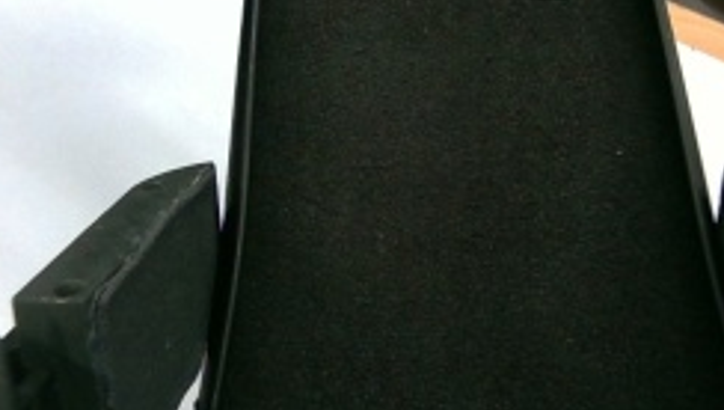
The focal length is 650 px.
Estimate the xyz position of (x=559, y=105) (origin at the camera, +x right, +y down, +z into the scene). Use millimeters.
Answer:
(31, -15, 97)

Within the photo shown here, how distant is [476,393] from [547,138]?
0.039 meters

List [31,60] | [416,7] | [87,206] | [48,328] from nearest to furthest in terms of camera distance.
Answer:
[48,328] < [416,7] < [87,206] < [31,60]

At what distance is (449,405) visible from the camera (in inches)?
3.29

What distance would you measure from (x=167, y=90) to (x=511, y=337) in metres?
0.255

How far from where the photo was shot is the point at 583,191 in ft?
0.301

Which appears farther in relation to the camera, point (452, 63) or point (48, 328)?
point (452, 63)

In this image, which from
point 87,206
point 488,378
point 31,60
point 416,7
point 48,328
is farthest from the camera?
point 31,60

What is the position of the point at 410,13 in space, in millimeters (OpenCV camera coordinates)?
(8, -32, 106)

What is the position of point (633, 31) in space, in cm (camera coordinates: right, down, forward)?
(4.5, -2.9, 10.3)

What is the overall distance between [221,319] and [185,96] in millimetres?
231

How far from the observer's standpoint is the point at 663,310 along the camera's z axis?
0.281 ft

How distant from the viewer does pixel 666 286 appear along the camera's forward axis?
0.087 metres

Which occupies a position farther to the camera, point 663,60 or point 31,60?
point 31,60

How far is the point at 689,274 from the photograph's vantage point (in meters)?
0.087

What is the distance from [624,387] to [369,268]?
37mm

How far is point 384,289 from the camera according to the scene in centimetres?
8.9

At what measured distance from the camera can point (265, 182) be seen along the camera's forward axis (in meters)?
0.095

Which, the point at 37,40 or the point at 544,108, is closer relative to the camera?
the point at 544,108

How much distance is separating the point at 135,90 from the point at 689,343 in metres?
0.274

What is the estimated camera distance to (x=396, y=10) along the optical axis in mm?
106

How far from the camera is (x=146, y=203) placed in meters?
0.082

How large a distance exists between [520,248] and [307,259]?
0.030m
